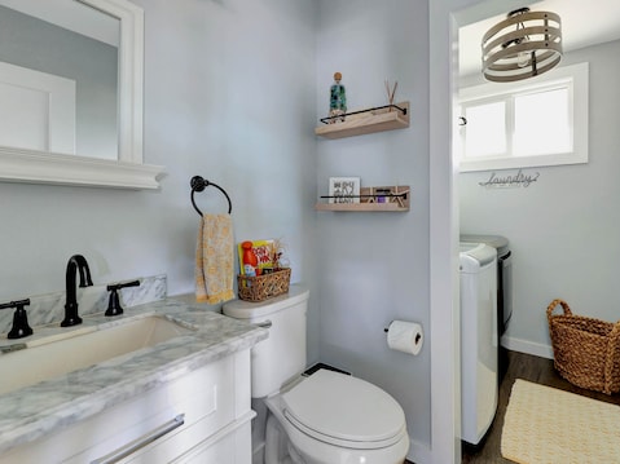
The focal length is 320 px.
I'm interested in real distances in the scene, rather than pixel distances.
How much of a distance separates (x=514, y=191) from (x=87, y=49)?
301 centimetres

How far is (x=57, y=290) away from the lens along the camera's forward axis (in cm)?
101

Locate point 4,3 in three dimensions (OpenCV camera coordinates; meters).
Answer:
(-0.84, -0.63, 0.92)

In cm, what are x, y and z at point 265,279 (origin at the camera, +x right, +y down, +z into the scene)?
(-18, 21, 138)

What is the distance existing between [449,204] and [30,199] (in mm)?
1512

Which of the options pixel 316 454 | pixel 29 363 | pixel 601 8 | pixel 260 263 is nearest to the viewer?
pixel 29 363

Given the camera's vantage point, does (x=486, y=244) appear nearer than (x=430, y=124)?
No

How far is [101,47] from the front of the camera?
1.10m

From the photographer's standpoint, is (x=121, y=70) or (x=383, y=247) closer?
(x=121, y=70)

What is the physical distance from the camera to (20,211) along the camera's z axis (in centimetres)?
94

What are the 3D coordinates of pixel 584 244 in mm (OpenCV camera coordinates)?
(2162, 102, 2426)

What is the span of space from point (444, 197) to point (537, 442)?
1.48 metres

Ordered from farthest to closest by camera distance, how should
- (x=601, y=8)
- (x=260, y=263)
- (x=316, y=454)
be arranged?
(x=601, y=8)
(x=260, y=263)
(x=316, y=454)

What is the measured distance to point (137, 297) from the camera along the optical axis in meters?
1.16

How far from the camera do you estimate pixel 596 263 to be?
2387mm

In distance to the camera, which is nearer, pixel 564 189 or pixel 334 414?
pixel 334 414

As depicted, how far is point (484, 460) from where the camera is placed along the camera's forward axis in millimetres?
1598

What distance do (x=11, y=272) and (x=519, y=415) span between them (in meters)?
2.57

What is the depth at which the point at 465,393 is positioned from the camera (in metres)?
1.59

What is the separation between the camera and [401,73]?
1.58 meters

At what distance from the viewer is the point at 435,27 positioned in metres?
1.44

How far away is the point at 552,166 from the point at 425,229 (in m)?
1.82
